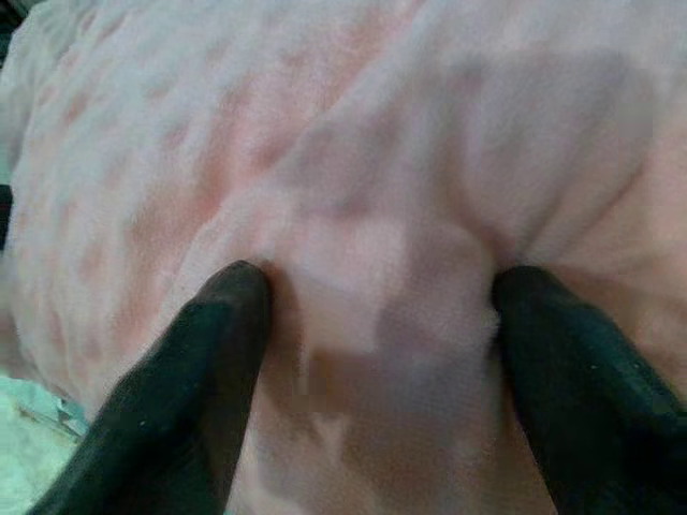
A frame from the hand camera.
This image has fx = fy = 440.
Please compute the straight-line distance between pixel (x=655, y=124) and pixel (x=477, y=120). Answer in meters.
=> Around 0.035 m
Between pixel (x=514, y=73) and pixel (x=128, y=422), what's the distance in meters?
=> Around 0.095 m
If you stretched a string from pixel (x=345, y=390) straight to pixel (x=194, y=302), how long would it be in meters?
=> Around 0.036 m
